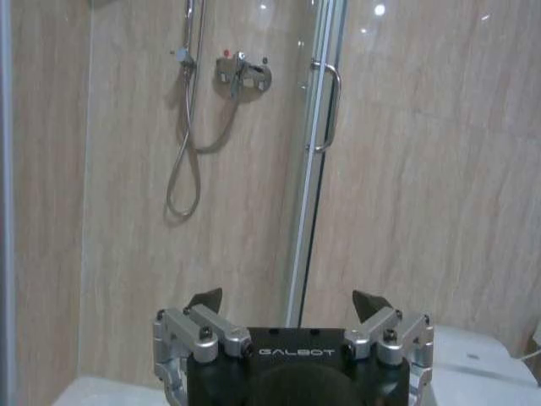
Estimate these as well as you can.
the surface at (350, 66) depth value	1.100 m
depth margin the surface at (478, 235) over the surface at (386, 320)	1.023 m
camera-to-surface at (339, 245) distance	1.169 m
